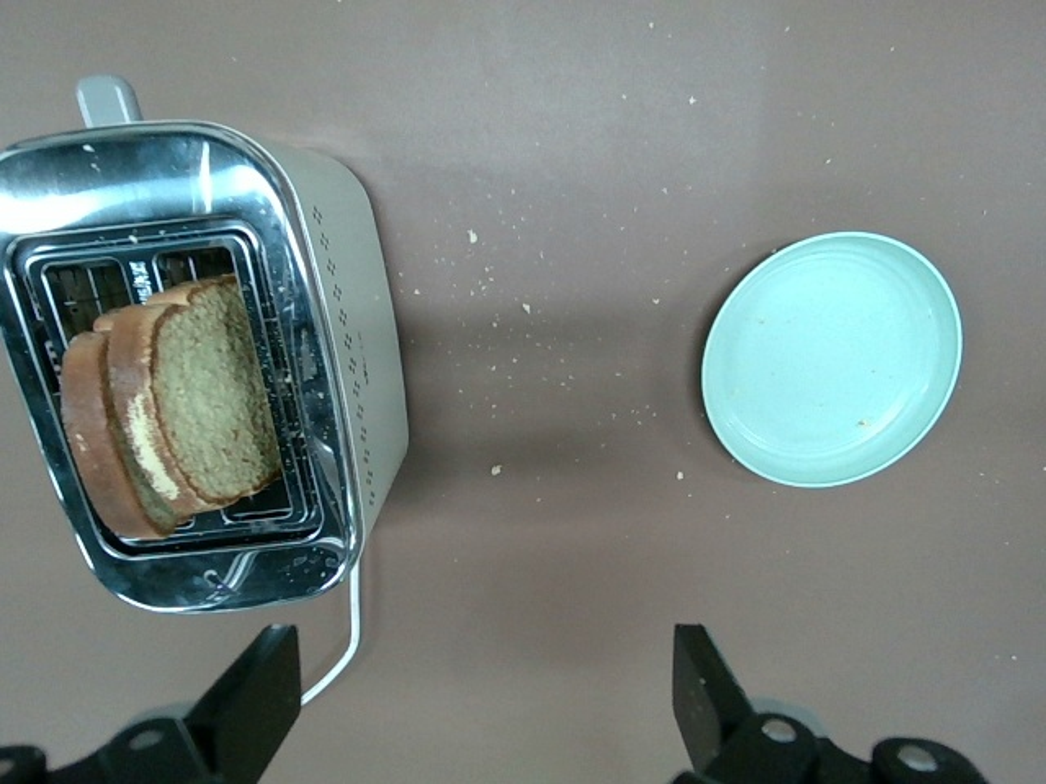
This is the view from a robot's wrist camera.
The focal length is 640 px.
The mint-green plate less wide than 90 millimetres? Reply YES or NO.
NO

Along the viewing direction, how far away is the slice @ column 125, row 498 in mm?
About 274 millimetres from the camera.

Give an estimate of the distance between the toaster @ column 125, row 208 and the slice @ column 125, row 498. In mm, please.
The distance is about 129 millimetres.

Which lies at the greater depth: the mint-green plate or the toaster?
It would be the mint-green plate.

